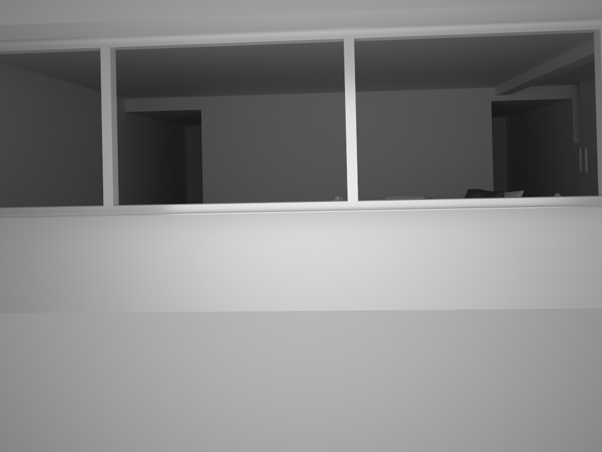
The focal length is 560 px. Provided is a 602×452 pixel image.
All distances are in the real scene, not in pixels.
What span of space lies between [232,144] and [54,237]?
18.0 ft

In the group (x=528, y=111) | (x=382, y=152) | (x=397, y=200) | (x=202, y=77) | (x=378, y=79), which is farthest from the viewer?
(x=528, y=111)

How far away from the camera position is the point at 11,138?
662 centimetres

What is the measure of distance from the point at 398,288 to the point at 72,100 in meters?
5.87

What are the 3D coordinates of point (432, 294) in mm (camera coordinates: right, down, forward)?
(1089, 563, 4698)

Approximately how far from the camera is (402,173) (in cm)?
989

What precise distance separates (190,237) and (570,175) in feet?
25.4

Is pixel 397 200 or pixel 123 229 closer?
pixel 397 200

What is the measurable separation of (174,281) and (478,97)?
6954mm

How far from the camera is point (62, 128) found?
782 cm

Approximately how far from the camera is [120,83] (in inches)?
324

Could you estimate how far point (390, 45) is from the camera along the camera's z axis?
19.3 feet

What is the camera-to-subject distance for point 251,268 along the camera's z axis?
478 cm

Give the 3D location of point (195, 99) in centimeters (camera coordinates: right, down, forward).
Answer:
(-192, -231, 1000)

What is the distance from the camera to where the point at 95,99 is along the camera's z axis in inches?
348

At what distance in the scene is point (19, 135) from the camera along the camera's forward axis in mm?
6798

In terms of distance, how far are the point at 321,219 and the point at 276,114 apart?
5.62 meters

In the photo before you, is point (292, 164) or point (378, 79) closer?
point (378, 79)

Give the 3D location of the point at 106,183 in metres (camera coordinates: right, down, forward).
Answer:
(-1.56, -0.34, 4.47)

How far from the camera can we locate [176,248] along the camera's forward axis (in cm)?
481

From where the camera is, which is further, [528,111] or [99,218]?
[528,111]

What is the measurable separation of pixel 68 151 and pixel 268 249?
15.3 feet

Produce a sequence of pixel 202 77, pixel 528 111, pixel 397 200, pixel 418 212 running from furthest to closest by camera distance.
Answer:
1. pixel 528 111
2. pixel 202 77
3. pixel 418 212
4. pixel 397 200
